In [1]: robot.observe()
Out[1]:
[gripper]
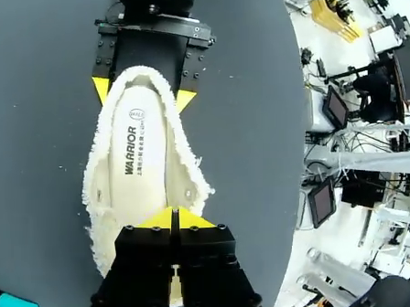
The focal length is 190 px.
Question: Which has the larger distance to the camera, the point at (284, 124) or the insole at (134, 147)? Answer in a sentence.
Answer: In this photo, of the point at (284, 124) and the insole at (134, 147), the more distant one is the point at (284, 124).

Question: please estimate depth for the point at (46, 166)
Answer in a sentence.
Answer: The distance from the camera to the point at (46, 166) is 176 mm.

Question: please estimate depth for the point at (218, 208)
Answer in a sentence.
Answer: By my estimate, the point at (218, 208) is 253 mm from the camera.

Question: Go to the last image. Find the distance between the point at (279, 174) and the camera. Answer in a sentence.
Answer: Measured from the camera, the point at (279, 174) is 288 mm away.

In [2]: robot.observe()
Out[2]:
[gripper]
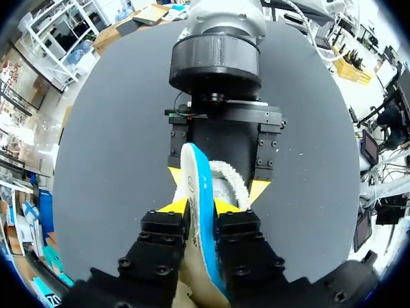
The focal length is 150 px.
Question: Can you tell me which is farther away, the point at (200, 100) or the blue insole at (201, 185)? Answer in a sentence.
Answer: Of the point at (200, 100) and the blue insole at (201, 185), the one with the larger depth is the point at (200, 100).

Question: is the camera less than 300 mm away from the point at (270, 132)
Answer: Yes.

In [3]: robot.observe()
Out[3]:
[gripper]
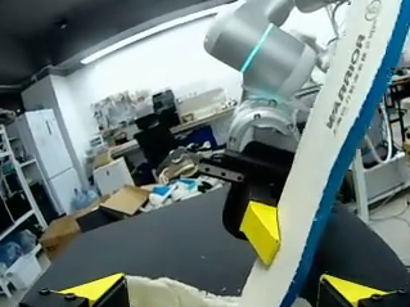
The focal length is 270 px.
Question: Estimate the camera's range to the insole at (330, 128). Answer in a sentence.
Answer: Measured from the camera, the insole at (330, 128) is 118 mm away.

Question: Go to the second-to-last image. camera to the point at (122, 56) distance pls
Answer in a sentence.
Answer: The point at (122, 56) is at a depth of 292 mm.

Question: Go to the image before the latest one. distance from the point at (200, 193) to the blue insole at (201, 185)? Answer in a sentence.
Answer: The point at (200, 193) and the blue insole at (201, 185) sit about 5 mm from each other.

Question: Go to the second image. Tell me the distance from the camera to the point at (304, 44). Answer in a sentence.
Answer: From where the picture was taken, the point at (304, 44) is about 231 mm away.

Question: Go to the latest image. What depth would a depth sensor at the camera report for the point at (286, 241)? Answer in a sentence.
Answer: Measured from the camera, the point at (286, 241) is 139 mm away.

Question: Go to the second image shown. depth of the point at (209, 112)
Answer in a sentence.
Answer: The point at (209, 112) has a depth from the camera of 142 mm.

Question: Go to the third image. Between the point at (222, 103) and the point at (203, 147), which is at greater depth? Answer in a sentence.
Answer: Between the point at (222, 103) and the point at (203, 147), the object deeper in the scene is the point at (222, 103).

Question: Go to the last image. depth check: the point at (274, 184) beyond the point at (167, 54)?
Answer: No.

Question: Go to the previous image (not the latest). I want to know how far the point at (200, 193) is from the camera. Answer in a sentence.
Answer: From where the picture was taken, the point at (200, 193) is about 92 mm away.

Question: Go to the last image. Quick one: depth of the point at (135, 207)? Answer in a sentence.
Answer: Measured from the camera, the point at (135, 207) is 1489 mm away.

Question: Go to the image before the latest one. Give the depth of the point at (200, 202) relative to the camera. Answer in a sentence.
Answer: Along the camera's viewing axis, the point at (200, 202) is 91 mm out.

